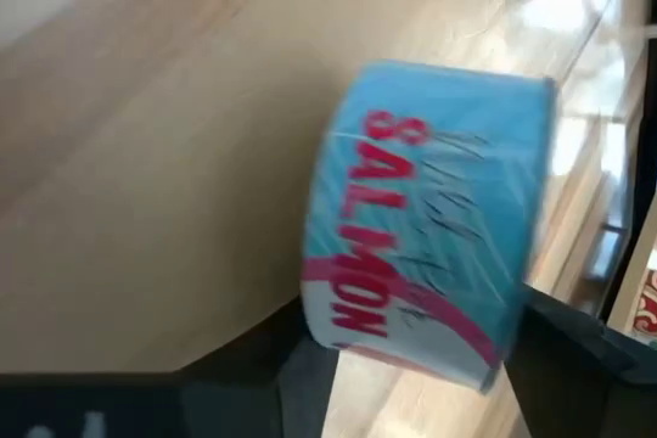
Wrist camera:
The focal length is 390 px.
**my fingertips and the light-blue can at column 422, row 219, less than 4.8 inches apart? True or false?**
True

